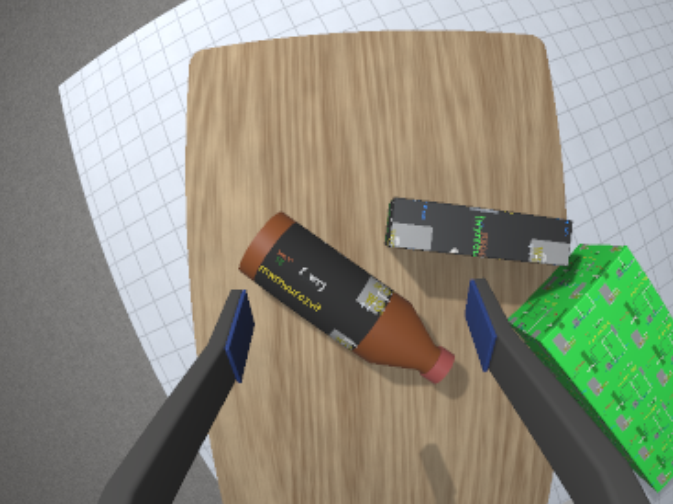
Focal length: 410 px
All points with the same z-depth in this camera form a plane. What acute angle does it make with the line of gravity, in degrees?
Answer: roughly 85°
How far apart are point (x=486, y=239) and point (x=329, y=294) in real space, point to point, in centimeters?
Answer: roughly 12.0 cm
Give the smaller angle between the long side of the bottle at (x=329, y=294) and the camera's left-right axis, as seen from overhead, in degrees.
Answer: roughly 35°
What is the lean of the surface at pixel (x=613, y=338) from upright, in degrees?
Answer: roughly 90°
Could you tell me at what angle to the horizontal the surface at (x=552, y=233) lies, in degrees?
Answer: roughly 0°
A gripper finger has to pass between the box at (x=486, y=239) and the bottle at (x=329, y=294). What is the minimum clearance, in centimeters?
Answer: roughly 2.6 cm
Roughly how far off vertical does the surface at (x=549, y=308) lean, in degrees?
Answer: roughly 0°
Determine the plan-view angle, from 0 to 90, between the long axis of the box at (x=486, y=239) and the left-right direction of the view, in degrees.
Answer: roughly 6°
